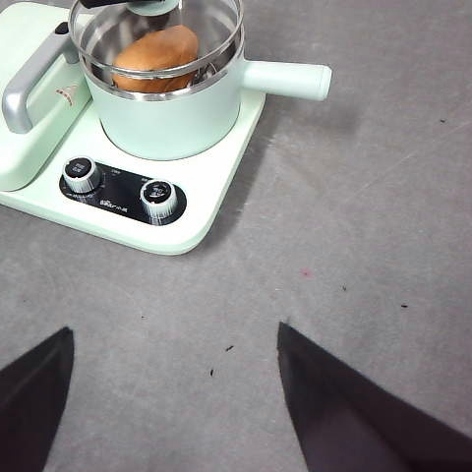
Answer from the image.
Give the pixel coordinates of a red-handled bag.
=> I can't spot any red-handled bag.
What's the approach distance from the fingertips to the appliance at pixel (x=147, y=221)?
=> Approximately 0.287 m.
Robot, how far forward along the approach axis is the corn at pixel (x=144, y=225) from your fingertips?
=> The camera can't see the corn from here.
